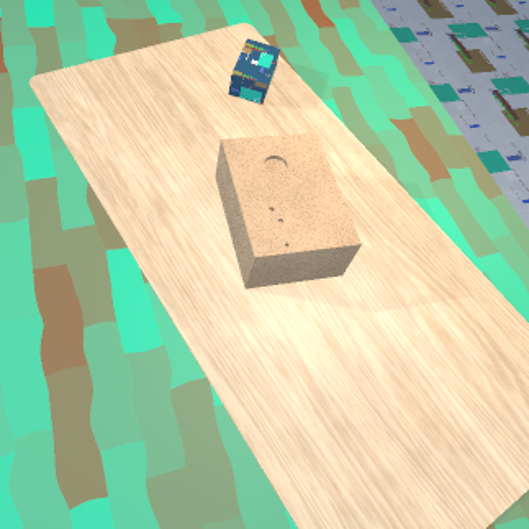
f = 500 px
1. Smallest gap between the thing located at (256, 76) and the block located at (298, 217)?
0.117 m.
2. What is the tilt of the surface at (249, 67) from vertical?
90 deg.
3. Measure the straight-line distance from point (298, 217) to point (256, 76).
0.249 m.
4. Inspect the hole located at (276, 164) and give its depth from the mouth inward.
0.005 m.
